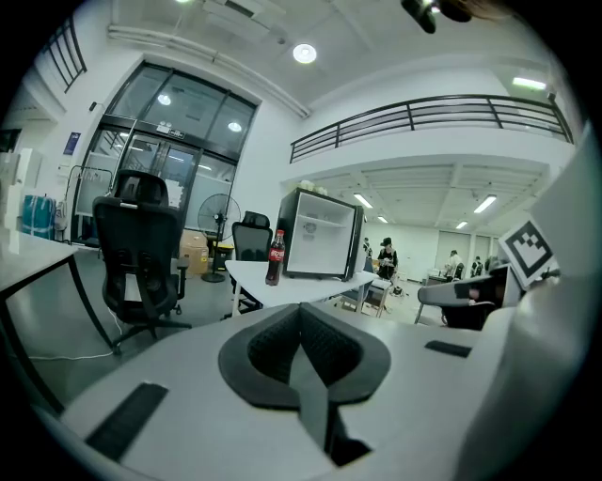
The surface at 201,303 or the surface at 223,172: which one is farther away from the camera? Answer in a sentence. From the camera's viewpoint, the farther of the surface at 201,303 and the surface at 223,172 is the surface at 223,172.
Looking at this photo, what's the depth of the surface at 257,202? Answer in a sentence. Looking through the camera, the surface at 257,202 is about 11.1 feet away.
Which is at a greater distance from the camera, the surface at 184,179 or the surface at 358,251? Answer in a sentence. Comparing how far the surface at 184,179 and the surface at 358,251 are from the camera, the farther is the surface at 184,179.
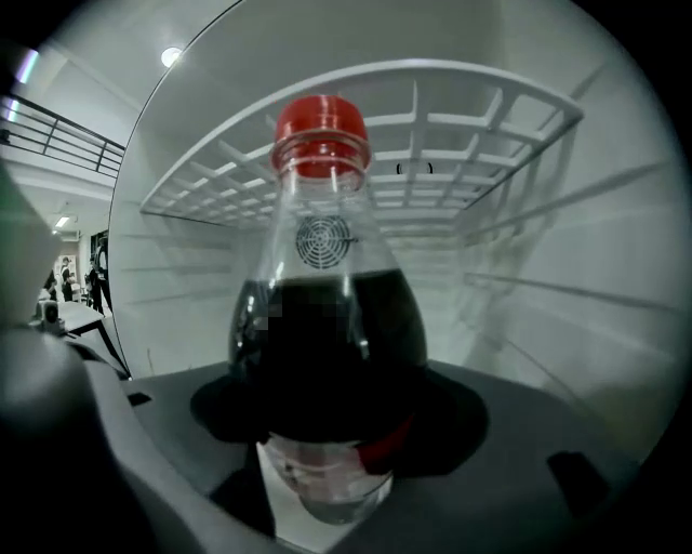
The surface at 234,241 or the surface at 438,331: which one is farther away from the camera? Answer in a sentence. From the camera's viewpoint, the farther of the surface at 234,241 and the surface at 438,331 is the surface at 234,241.
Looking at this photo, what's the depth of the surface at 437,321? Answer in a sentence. Looking through the camera, the surface at 437,321 is about 0.6 feet away.
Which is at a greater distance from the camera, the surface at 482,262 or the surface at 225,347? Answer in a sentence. Comparing how far the surface at 482,262 and the surface at 225,347 are from the camera, the farther is the surface at 225,347.
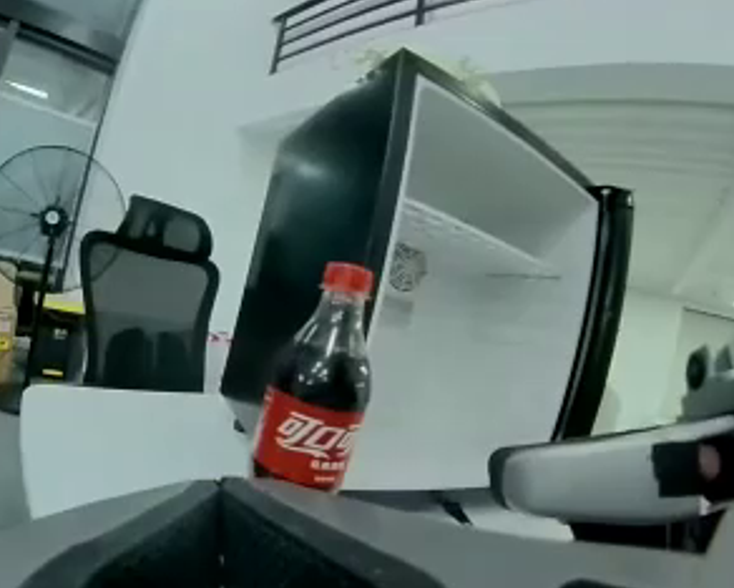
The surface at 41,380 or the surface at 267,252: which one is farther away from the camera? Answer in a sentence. From the camera's viewpoint, the farther of the surface at 41,380 and the surface at 267,252 is the surface at 41,380.
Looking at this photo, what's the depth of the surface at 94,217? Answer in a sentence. Looking through the camera, the surface at 94,217 is about 7.6 feet away.
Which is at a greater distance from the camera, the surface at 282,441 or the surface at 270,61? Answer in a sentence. Comparing how far the surface at 282,441 and the surface at 270,61 are from the camera, the farther is the surface at 270,61.
